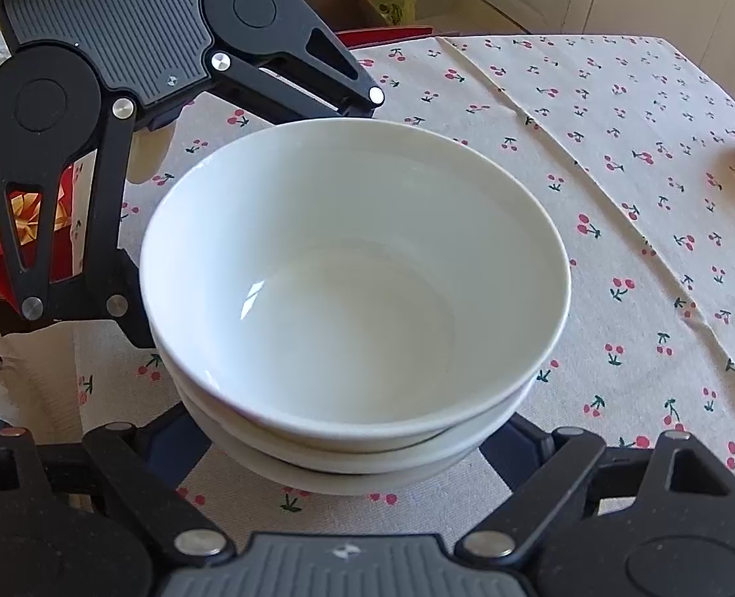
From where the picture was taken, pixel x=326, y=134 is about 14.3 centimetres away.
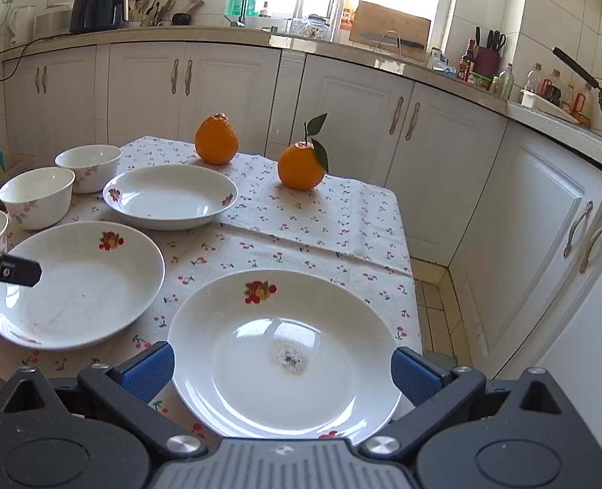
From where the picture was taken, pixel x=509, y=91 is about 110.1 centimetres away.
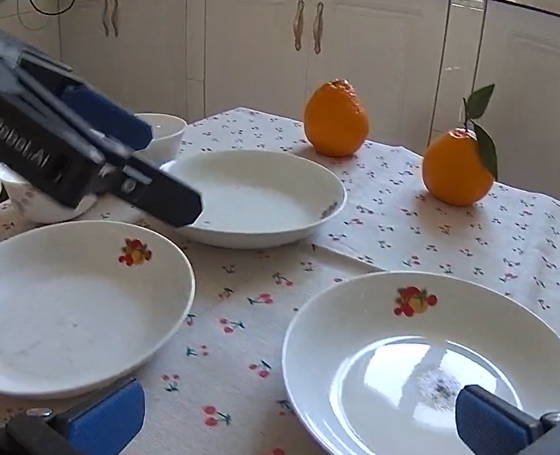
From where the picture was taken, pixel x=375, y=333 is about 30.0 centimetres away.
